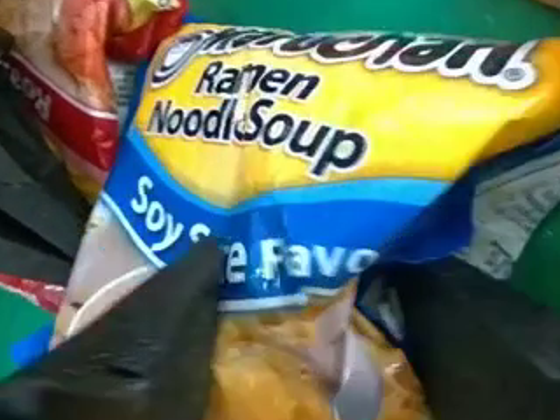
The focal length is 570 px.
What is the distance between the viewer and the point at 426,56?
92 millimetres

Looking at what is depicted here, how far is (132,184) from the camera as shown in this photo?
0.129 meters

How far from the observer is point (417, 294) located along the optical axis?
94mm

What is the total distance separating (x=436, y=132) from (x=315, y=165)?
2.0 centimetres

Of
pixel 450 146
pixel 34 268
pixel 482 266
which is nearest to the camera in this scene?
pixel 450 146

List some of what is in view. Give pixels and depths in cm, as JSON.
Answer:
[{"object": "blue-and-yellow packet", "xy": [326, 137], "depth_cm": 9.3}]

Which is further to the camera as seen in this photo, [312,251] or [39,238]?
[39,238]

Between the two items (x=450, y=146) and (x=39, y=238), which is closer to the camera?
(x=450, y=146)

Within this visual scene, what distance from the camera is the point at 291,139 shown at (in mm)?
98

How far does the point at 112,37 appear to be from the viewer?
6.33 inches

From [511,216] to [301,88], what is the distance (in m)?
0.050

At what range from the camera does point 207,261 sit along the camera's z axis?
0.094m

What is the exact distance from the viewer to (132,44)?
164 millimetres

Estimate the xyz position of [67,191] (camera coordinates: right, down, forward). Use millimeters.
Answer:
(-58, -5, 155)

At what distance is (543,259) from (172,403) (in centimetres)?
8.8

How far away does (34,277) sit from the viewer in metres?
0.155

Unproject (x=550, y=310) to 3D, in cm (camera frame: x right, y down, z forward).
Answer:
(3.5, 1.3, 7.5)

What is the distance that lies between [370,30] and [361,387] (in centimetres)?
10.1
